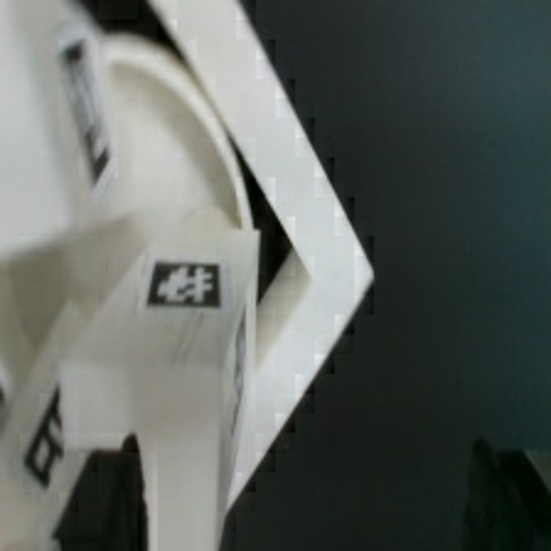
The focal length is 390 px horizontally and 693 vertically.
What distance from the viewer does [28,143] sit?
78 mm

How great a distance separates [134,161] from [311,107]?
0.078 m

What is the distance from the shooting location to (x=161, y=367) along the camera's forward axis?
3.50 inches

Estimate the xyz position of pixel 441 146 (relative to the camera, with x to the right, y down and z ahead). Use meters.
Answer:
(0.080, -0.035, 0.192)

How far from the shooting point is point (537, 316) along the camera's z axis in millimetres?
223

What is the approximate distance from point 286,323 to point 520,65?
138mm

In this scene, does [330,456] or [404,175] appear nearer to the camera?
[404,175]

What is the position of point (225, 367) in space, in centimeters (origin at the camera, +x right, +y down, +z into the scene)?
(-1.3, 1.3, 9.4)

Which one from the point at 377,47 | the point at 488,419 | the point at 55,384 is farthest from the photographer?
the point at 488,419

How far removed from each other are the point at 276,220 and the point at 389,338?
73 mm

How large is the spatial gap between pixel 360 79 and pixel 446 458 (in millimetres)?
137

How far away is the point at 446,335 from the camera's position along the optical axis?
214 millimetres

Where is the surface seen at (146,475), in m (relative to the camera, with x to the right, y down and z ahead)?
(-0.032, 0.028, 0.094)

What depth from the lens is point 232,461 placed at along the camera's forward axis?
0.121 metres

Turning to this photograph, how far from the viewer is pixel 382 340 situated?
20.7 centimetres

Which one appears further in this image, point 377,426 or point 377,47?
point 377,426

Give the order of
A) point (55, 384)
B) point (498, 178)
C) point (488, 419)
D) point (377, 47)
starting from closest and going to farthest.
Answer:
point (55, 384)
point (377, 47)
point (498, 178)
point (488, 419)

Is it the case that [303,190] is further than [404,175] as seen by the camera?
No

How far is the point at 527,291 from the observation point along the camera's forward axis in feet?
0.717

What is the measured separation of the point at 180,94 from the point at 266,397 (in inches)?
3.09

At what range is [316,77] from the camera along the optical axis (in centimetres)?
17.5

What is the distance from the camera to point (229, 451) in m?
0.115

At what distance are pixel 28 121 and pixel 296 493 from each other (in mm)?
173
